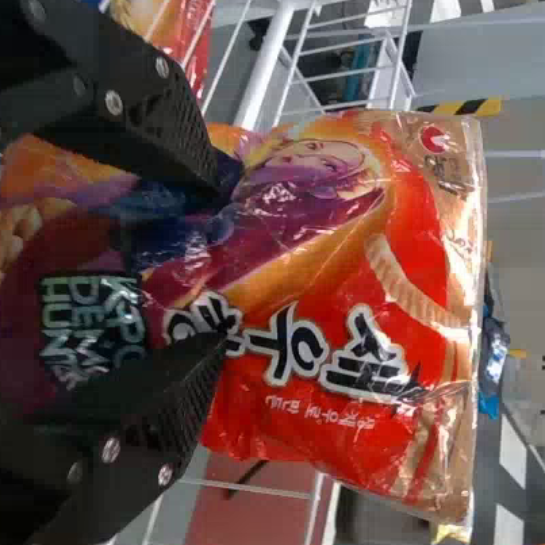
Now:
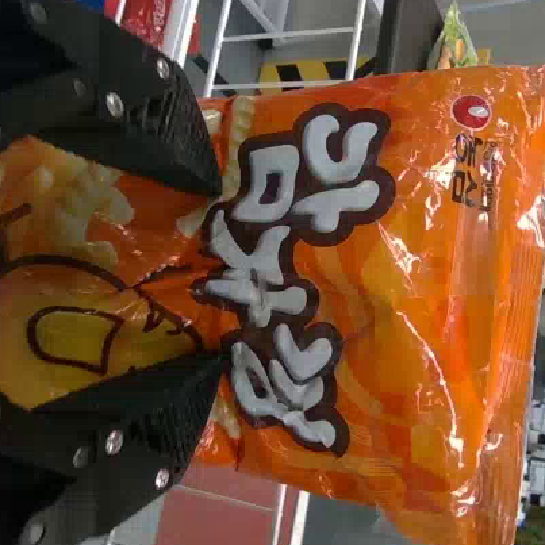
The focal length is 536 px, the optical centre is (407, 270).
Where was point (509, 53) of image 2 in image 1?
[510, 244]
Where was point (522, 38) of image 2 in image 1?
[522, 230]
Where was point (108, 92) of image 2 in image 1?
on the gripper
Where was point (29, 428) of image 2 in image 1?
on the gripper
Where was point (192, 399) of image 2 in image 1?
on the gripper
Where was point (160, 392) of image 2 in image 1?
on the gripper
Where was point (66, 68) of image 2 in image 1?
on the gripper
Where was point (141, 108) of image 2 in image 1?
on the gripper
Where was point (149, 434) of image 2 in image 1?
on the gripper
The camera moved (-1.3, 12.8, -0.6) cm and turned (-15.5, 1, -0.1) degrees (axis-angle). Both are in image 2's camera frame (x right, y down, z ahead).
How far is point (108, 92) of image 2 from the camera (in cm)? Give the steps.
In image 1: it moves with the camera, so can't triangulate
Depth by eye ~ 12.2 cm
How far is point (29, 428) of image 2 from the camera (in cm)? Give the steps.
In image 1: it moves with the camera, so can't triangulate
Depth by eye ~ 10.4 cm
